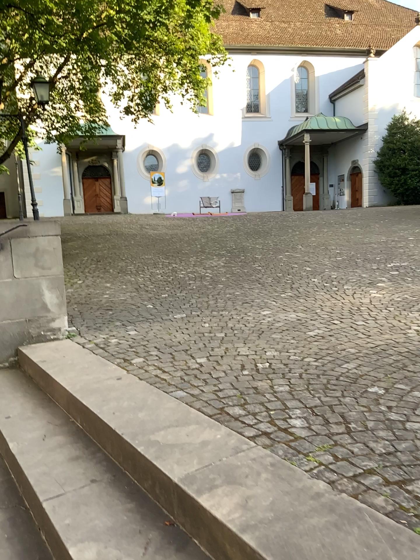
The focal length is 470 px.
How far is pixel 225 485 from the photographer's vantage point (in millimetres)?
1408

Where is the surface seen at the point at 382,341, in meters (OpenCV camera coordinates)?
(1.17, 0.45, 3.13)

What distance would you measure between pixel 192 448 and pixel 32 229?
254 cm

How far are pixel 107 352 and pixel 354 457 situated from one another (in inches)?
73.6

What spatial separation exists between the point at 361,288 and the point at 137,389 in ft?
11.0

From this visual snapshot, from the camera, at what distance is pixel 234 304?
438cm

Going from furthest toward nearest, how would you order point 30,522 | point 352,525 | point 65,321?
point 65,321 → point 30,522 → point 352,525

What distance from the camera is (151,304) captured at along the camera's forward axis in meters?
4.36

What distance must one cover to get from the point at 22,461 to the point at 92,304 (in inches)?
95.3

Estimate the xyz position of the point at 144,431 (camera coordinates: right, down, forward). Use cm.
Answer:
(-26, 62, 184)

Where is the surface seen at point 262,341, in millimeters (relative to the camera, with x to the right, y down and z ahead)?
(365, 460, 3184)

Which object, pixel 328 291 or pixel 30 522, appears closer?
pixel 30 522

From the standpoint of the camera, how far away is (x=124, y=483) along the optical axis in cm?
174

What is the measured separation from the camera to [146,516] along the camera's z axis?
1.54 meters

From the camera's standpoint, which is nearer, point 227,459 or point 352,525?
point 352,525

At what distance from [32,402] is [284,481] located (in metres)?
1.72

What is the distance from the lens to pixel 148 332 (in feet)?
11.3

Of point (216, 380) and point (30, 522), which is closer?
point (30, 522)

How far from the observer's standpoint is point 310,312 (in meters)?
4.05

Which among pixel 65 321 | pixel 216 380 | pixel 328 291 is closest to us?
pixel 216 380

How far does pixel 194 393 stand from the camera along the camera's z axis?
2.25m

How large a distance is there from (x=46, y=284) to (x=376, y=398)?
249cm

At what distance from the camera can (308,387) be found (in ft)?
7.56
